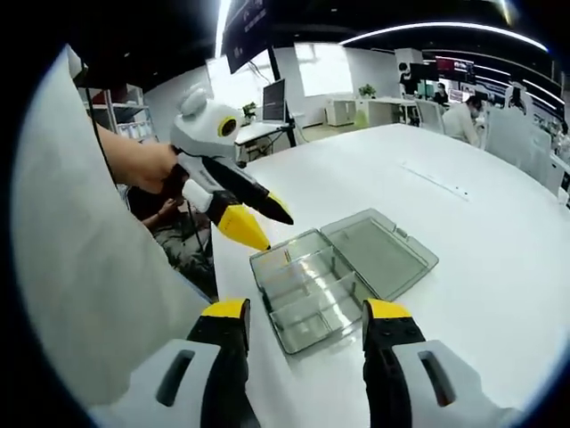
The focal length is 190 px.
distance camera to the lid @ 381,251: 10.7 in
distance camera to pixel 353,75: 149.9 in
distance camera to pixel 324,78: 147.7 in
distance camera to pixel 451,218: 11.9 in
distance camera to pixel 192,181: 5.4 in
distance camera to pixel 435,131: 57.4 in
